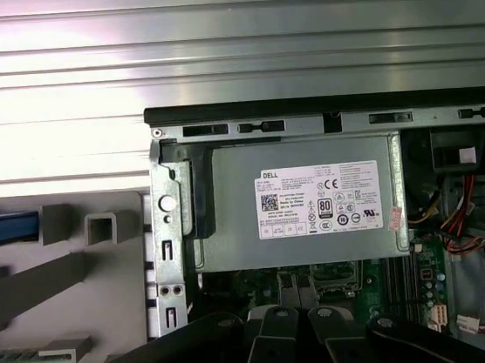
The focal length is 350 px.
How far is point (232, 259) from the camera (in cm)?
21.1
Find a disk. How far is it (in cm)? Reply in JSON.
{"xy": [13, 225], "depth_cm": 29.3}
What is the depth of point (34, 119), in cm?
36.8
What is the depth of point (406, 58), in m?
0.382
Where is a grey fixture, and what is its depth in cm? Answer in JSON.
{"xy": [82, 269], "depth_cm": 35.4}
